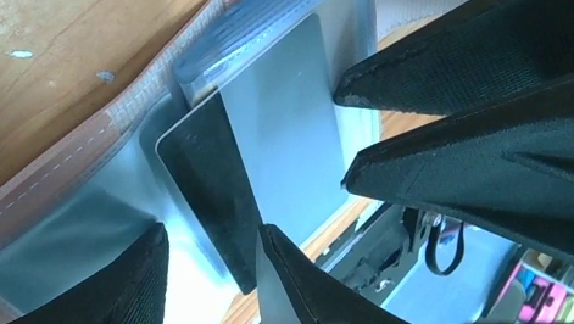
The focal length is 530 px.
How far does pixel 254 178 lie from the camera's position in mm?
157

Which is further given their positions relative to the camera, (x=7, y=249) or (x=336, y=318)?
(x=7, y=249)

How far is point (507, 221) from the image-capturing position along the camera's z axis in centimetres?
14.3

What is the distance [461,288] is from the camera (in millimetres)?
600

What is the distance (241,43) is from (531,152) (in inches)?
2.77

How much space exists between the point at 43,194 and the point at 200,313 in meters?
0.086

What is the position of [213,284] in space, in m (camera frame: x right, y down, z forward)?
(-0.025, 0.041, 0.174)

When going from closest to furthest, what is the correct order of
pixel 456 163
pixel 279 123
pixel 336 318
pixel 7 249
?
pixel 336 318
pixel 7 249
pixel 456 163
pixel 279 123

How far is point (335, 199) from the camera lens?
0.202 metres

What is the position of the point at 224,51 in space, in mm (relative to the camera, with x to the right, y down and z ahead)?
(-15, -26, 124)

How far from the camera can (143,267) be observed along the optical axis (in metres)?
0.105

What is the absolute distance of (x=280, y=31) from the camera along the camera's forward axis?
0.445 ft

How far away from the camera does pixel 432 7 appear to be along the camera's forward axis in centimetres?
19.9

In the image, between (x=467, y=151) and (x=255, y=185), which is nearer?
(x=467, y=151)

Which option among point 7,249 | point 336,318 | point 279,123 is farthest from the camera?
point 279,123

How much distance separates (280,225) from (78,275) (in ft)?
0.247

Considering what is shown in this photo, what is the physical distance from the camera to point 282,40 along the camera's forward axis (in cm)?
13.8

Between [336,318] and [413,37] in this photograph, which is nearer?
[336,318]

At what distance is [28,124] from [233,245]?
7.5 cm

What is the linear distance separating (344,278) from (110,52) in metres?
0.223

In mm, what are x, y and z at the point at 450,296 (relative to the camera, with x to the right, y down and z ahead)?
(167, 140, 573)

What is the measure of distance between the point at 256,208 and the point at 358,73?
51 mm

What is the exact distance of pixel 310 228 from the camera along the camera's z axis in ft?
0.642
